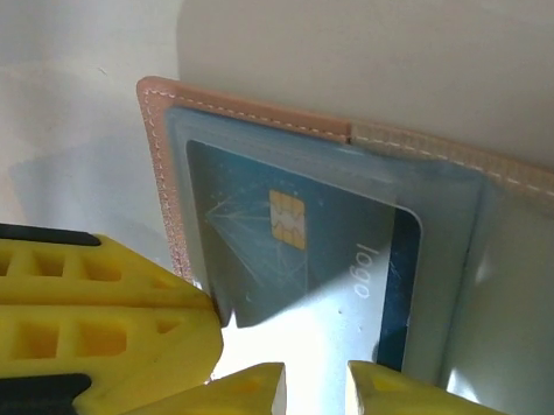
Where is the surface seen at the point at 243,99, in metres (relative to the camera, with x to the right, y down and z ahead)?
(-0.007, -0.023, 0.099)

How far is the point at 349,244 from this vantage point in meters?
0.078

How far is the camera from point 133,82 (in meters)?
0.126

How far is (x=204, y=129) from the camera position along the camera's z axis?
0.307ft

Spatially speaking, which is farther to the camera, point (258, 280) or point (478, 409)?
point (258, 280)

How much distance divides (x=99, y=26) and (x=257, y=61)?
5.7cm

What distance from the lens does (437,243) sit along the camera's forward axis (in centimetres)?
6.9

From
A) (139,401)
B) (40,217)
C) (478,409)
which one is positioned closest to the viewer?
(478,409)

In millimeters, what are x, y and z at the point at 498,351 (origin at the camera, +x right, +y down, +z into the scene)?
(40, 26, 78)

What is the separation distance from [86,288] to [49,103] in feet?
0.280

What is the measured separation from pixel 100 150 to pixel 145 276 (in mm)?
55

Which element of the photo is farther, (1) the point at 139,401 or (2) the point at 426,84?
(1) the point at 139,401

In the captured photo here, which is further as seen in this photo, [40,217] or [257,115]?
[40,217]

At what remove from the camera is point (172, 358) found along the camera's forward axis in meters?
0.102

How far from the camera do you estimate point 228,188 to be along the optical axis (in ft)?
0.311

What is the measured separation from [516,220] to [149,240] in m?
0.119

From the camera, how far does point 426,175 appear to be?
2.70 inches

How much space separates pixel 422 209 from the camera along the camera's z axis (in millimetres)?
68

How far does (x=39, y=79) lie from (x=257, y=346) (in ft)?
0.393

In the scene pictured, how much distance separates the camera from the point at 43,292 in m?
0.106

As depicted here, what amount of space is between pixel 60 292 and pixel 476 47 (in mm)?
98

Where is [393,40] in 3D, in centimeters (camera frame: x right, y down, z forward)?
(1.9, -2.7, 7.3)

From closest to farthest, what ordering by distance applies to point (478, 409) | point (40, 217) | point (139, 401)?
point (478, 409)
point (139, 401)
point (40, 217)
